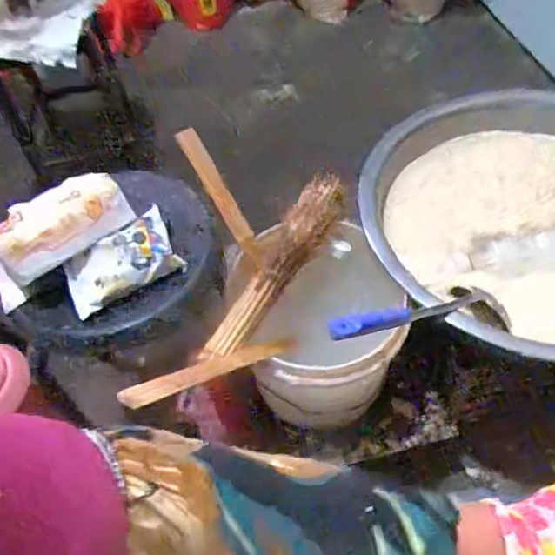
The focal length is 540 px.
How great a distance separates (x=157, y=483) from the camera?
0.280m

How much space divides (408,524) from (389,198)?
25.75 inches

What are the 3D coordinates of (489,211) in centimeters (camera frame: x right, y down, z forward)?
(34.2, -10.6, 87.9)

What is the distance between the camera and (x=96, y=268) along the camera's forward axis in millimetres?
662

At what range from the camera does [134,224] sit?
27.04 inches

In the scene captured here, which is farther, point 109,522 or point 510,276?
point 510,276

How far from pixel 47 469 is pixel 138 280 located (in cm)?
42.3

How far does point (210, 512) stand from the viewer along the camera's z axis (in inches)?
11.53

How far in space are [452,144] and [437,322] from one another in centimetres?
41.1

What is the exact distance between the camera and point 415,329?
2.321ft

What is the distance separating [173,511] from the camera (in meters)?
0.278

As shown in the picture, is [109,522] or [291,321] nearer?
[109,522]

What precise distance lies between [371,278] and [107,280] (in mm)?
386

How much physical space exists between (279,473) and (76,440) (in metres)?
0.130

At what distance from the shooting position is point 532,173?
911 mm

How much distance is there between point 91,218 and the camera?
2.203 ft

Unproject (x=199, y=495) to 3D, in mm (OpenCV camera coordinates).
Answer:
(-42, 117, 293)

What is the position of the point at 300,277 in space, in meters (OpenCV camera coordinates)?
(0.034, 0.001, 0.808)

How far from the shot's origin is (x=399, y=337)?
710 mm

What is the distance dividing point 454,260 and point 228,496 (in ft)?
2.058

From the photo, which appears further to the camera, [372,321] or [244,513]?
[372,321]

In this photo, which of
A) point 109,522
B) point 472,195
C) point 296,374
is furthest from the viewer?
point 472,195

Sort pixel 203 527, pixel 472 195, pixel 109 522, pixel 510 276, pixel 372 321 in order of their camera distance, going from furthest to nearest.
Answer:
pixel 472 195 → pixel 510 276 → pixel 372 321 → pixel 203 527 → pixel 109 522
